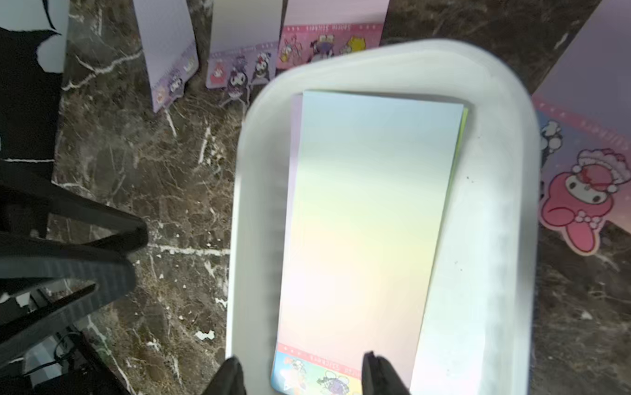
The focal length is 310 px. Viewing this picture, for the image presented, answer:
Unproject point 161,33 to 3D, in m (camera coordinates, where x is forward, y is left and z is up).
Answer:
(0.370, 0.190, 0.188)

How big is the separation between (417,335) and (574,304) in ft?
0.276

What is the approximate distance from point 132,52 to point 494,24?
0.426m

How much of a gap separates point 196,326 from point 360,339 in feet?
0.654

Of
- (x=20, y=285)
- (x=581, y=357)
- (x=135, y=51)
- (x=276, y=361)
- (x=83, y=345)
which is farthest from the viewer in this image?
(x=83, y=345)

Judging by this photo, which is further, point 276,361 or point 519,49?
point 276,361

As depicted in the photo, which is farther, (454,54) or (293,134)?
(293,134)

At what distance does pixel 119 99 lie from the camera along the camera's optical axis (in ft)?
1.403

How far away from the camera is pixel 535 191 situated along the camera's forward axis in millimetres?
125

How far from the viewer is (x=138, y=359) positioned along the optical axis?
39.4 cm

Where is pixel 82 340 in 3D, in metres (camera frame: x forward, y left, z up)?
(0.478, 0.369, -0.210)

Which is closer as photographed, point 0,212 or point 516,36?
point 0,212

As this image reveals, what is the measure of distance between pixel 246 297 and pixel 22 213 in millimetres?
131

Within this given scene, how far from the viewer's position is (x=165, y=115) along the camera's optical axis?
0.367 metres

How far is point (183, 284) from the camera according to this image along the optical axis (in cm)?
34.5

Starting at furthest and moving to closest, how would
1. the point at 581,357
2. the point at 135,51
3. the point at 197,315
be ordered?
the point at 135,51 > the point at 197,315 > the point at 581,357

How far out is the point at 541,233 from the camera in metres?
0.177

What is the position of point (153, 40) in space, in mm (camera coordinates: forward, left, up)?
(379, 205, 185)

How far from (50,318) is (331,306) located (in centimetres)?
15.5

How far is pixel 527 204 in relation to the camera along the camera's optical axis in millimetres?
126

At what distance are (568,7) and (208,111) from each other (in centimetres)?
29.3

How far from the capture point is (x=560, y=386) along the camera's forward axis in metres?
0.173

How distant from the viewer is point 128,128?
1.355 feet
